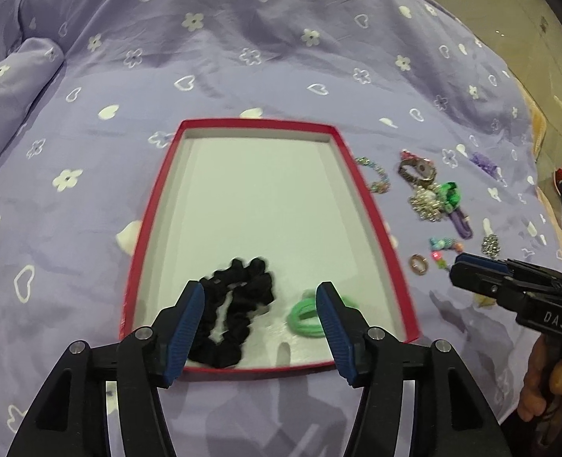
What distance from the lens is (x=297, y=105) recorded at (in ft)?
1.21

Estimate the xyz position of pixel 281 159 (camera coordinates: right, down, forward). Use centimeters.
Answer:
(0.1, -8.7, 29.6)

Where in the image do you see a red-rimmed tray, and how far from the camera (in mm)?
[365, 202], 243 mm

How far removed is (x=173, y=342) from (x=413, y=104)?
620mm

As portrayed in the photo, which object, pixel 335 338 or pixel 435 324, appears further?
pixel 435 324

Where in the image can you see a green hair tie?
(304, 316)

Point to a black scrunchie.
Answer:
(232, 312)

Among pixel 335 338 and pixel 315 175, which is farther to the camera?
pixel 315 175

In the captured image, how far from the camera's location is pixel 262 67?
0.39m

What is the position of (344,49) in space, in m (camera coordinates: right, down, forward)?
(0.152, -0.393, 0.417)

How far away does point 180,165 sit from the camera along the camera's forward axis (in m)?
0.26

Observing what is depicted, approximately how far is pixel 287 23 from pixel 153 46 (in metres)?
0.27

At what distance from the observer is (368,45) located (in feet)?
1.37

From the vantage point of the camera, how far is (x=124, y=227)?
197 mm

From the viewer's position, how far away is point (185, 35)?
0.33 m

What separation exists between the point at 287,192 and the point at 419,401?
9.09 inches

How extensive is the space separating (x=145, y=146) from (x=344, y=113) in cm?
31.9

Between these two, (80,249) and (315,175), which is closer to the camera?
(80,249)

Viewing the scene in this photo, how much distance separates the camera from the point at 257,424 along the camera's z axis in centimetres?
11.3

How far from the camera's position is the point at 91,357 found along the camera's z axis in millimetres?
56
